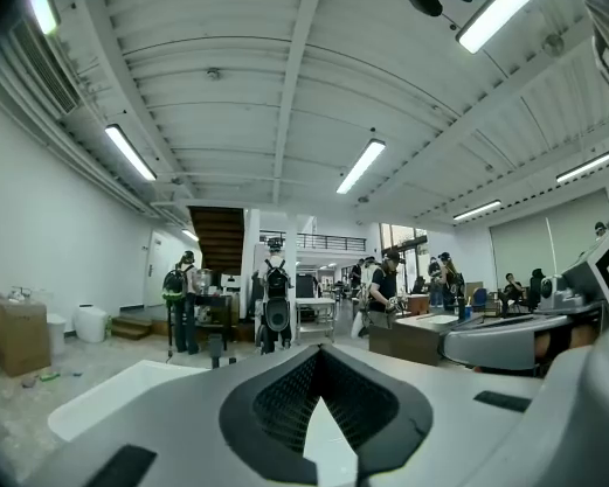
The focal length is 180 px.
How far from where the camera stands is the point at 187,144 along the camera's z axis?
2052mm

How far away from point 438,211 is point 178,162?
213.02 inches

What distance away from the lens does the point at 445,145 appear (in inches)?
61.91

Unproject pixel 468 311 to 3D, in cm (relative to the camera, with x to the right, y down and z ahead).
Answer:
(135.4, 55.7, 104.1)

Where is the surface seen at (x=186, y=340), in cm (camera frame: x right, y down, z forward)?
(-183.2, 144.0, 221.9)

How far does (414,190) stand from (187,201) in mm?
4488

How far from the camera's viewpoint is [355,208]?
3.897m

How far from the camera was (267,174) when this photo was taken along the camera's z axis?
9.327 feet

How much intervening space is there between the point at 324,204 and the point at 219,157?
223.1 cm

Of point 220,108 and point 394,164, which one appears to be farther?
point 394,164

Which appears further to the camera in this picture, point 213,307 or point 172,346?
point 213,307

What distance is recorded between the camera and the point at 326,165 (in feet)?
8.387

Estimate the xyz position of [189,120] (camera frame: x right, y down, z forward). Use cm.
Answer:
(-137.1, -145.0, 167.9)

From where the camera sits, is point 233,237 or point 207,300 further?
point 233,237

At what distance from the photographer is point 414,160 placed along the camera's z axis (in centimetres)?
210.4

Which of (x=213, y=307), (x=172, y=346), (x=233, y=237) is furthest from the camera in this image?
(x=233, y=237)

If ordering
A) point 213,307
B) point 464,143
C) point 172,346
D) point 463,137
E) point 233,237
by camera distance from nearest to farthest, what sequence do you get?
1. point 463,137
2. point 464,143
3. point 172,346
4. point 213,307
5. point 233,237

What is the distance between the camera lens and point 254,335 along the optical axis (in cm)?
294.0

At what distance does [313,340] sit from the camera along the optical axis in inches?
118.39

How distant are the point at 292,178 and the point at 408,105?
2.014 m

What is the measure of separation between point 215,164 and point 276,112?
1.379 meters

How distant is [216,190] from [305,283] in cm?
260.2

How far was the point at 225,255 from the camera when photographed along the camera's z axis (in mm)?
4640
